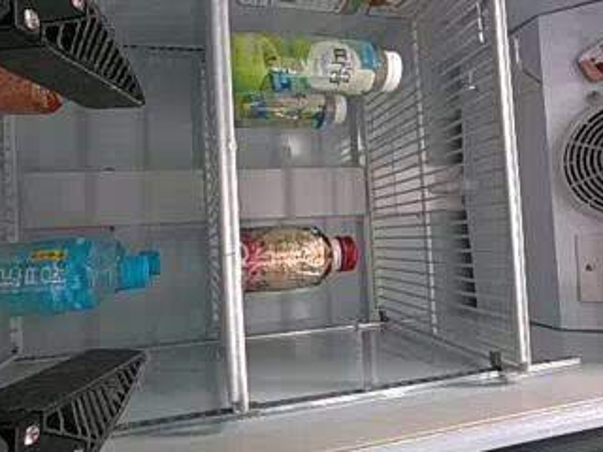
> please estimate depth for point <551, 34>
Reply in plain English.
The camera sees point <551, 34> at a depth of 59.4 cm.
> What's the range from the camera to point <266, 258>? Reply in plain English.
From the lens, point <266, 258> is about 39.0 cm away.
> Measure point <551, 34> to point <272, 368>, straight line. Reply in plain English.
A string stretched from point <551, 34> to point <272, 368> would measure 61.0 cm.
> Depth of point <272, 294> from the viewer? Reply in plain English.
Point <272, 294> lies at roughly 70.0 cm from the camera.
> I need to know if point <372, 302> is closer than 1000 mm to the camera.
yes
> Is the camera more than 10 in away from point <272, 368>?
yes
